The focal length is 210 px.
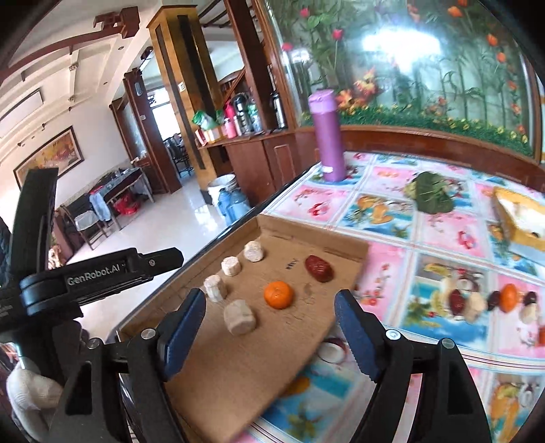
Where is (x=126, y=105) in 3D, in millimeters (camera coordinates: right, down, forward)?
(-3050, -2769, 3028)

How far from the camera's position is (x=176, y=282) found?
10.91 inches

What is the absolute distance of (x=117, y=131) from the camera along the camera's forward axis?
135.49 inches

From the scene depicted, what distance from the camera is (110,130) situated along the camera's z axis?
10.840 ft

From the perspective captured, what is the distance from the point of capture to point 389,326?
18.4cm

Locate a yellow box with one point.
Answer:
(521,218)

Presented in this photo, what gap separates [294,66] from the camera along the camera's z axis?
1.092 metres

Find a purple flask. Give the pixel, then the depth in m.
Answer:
[329, 136], 0.424 m

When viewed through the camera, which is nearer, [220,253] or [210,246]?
[220,253]

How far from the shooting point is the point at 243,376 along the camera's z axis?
17.8 cm

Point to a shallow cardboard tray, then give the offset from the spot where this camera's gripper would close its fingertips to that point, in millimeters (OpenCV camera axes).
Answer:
(273, 358), offset (3, 90, 60)

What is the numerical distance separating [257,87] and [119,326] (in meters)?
1.643

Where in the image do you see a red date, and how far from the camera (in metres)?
(318, 268), 0.248 metres

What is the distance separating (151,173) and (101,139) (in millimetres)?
1875

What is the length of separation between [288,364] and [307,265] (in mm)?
129

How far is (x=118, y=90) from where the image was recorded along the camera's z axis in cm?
263.2

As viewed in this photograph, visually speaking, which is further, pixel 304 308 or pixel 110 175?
pixel 110 175

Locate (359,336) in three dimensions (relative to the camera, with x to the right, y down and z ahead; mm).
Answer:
(39, 44, 78)

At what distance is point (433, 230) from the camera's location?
0.877ft

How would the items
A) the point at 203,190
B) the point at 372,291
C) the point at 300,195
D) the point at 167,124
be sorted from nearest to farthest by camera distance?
the point at 372,291, the point at 300,195, the point at 203,190, the point at 167,124

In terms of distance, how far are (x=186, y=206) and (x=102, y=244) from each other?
64.94 inches
